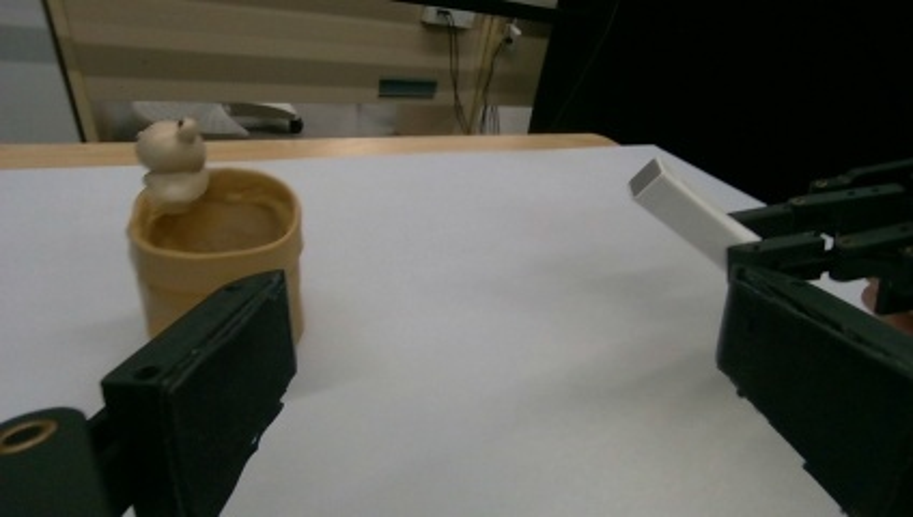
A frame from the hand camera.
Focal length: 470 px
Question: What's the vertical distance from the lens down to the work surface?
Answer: It's 188 mm up.

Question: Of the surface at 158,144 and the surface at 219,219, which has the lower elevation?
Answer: It's the surface at 219,219.

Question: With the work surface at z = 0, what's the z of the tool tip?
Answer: I'd estimate 121 mm.

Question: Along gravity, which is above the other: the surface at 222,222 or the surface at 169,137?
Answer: It's the surface at 169,137.

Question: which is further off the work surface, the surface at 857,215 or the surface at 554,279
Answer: The surface at 857,215 is higher.

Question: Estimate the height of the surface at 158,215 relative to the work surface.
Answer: Its height is 70 mm.

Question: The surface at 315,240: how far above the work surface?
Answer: It's 0 mm up.

